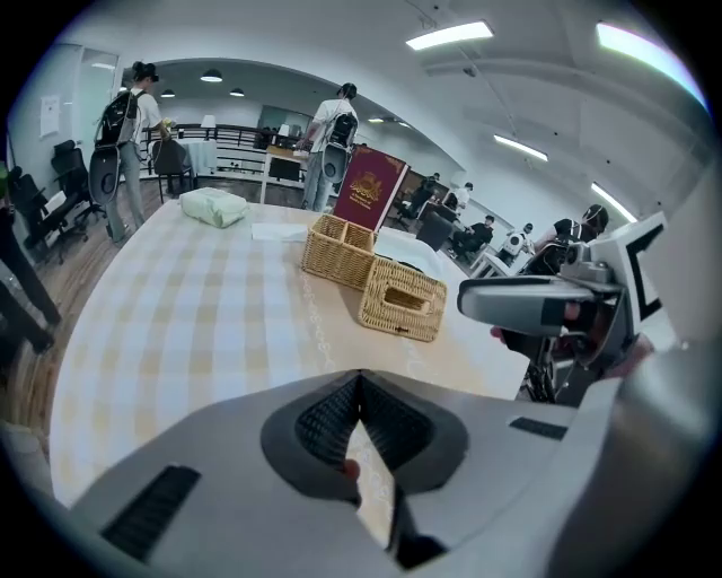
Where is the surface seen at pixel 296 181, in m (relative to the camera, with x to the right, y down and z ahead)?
(-1.255, -2.109, 2.896)

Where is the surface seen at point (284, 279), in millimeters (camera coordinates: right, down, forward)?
(-142, -17, 305)

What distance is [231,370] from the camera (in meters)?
0.163

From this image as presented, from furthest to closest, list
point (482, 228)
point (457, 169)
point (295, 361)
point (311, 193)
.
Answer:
point (457, 169) → point (482, 228) → point (311, 193) → point (295, 361)

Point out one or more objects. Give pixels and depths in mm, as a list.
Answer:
- holder (389, 291): 327 mm

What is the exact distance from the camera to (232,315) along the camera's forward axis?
0.212 m

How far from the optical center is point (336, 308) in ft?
0.999

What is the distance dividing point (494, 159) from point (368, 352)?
6055 mm

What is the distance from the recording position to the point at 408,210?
323.5 centimetres

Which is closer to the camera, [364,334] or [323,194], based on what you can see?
[364,334]

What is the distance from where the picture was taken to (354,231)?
1.337ft

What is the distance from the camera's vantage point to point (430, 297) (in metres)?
0.330

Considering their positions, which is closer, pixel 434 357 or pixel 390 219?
pixel 434 357

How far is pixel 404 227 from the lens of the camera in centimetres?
381.7

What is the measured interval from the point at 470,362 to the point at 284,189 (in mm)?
3691

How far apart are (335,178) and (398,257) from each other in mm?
2074

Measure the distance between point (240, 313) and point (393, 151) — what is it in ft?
19.012

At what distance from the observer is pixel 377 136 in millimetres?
3955
